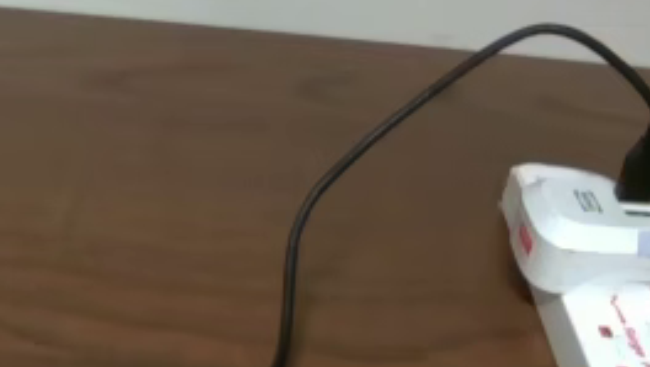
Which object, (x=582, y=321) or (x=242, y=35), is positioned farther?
(x=242, y=35)

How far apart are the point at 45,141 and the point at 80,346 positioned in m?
0.164

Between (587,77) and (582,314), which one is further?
(587,77)

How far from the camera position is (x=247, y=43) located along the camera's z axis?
579 mm

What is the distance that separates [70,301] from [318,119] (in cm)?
20.9

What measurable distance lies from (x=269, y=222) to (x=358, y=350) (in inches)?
3.67

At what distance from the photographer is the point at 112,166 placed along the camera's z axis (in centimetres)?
42.9

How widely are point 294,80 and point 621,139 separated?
0.693 ft

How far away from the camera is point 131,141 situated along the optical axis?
453 millimetres

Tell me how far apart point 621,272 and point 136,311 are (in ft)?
0.666

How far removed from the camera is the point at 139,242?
1.244 ft

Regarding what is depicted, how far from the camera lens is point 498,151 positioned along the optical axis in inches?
19.03

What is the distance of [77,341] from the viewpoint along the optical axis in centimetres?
32.2

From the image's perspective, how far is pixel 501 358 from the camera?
0.342 metres

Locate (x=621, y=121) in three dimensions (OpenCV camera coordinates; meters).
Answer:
(0.192, -0.041, 0.533)

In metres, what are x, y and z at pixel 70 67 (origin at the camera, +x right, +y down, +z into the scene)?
(-0.171, -0.078, 0.522)

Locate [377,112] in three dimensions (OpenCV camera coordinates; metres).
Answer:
(0.033, -0.046, 0.510)

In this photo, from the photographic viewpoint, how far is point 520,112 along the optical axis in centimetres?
53.0

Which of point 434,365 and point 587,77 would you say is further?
point 587,77

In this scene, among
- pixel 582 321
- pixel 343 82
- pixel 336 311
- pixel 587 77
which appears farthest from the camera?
pixel 587 77

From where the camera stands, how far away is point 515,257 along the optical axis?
14.63 inches

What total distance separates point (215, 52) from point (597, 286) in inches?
12.69

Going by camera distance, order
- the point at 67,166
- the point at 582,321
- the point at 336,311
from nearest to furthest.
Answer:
1. the point at 582,321
2. the point at 336,311
3. the point at 67,166
